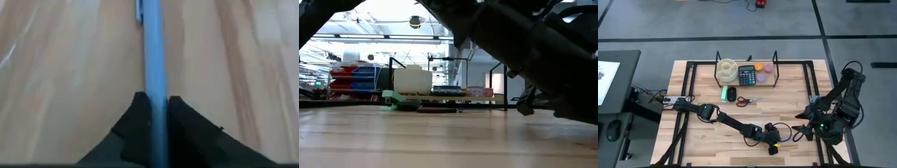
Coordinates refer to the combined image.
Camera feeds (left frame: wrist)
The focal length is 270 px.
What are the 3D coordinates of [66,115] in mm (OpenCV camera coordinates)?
(-28, 11, 92)

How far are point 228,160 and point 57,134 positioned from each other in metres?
0.055

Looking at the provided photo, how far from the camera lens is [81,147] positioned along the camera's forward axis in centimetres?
9.0

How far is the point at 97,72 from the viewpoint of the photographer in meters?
0.100

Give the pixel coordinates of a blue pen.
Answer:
[150,37]

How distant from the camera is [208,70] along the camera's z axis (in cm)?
11.2

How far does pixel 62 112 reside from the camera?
9.2 centimetres

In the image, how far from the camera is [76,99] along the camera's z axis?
0.311ft

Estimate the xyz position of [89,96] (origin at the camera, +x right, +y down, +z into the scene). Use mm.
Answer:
(-22, 4, 96)

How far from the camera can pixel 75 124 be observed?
0.092m

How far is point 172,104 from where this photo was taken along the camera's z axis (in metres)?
0.095

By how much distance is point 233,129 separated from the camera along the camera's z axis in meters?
0.106
